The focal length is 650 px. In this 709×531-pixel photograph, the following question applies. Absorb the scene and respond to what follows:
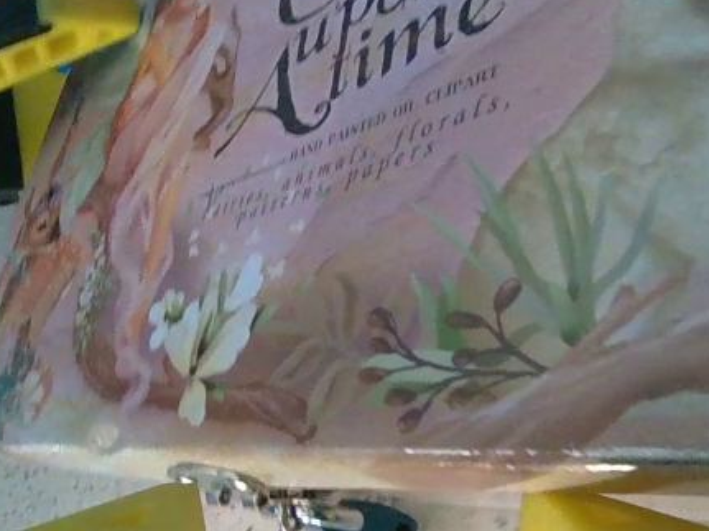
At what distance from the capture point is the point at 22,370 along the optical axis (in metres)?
0.172

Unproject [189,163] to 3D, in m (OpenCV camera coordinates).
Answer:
(-0.038, -0.023, 0.149)

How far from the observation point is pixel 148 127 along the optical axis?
173 millimetres

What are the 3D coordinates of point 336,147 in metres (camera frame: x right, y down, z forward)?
(-0.003, -0.020, 0.111)

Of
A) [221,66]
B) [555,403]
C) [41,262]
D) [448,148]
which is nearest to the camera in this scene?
[555,403]

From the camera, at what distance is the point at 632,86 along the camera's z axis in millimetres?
74

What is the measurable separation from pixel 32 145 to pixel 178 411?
0.196 meters

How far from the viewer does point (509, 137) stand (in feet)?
0.277

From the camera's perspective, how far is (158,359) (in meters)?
0.127

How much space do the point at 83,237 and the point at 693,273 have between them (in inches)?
6.21

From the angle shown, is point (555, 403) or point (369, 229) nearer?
point (555, 403)

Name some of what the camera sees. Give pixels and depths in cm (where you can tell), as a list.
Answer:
- box (514, 204): 8.0 cm
- padlock (291, 507)

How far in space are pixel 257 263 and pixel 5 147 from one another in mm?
199

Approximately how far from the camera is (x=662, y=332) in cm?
6.2

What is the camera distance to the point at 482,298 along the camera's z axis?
0.079 m

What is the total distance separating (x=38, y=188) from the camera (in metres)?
0.216

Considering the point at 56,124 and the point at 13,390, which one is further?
the point at 56,124
